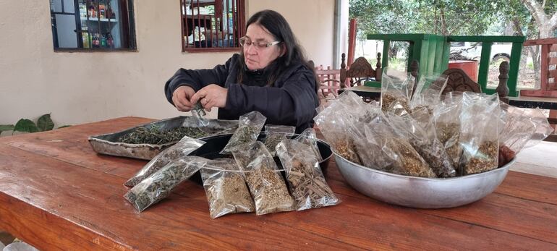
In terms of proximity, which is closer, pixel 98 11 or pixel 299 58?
pixel 299 58

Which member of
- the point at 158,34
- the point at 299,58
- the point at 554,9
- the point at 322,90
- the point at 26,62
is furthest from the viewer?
the point at 554,9

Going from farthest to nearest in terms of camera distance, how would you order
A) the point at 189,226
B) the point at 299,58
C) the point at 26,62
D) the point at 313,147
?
the point at 26,62
the point at 299,58
the point at 313,147
the point at 189,226

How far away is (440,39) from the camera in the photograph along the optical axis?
101 inches

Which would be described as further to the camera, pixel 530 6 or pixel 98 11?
pixel 530 6

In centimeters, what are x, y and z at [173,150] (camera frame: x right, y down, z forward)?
(-23, 6, 83)

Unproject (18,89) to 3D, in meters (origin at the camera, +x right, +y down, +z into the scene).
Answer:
(-1.55, -0.22, 2.21)

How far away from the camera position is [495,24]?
6094 mm

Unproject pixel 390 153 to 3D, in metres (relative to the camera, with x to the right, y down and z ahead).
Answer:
(0.20, 0.05, 0.65)

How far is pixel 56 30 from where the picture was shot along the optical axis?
2.43 meters

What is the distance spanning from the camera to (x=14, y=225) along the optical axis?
800 mm

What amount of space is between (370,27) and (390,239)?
6.76 metres

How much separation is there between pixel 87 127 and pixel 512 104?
2.18 meters

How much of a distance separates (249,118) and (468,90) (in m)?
1.07

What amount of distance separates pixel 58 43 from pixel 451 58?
5107 millimetres

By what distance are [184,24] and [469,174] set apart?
306 cm

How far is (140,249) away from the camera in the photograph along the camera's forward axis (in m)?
0.56

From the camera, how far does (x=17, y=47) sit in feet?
7.13

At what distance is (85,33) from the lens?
2.57m

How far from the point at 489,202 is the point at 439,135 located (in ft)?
0.58

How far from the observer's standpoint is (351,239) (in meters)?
0.59

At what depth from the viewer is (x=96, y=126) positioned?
4.97 feet

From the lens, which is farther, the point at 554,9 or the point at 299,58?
the point at 554,9
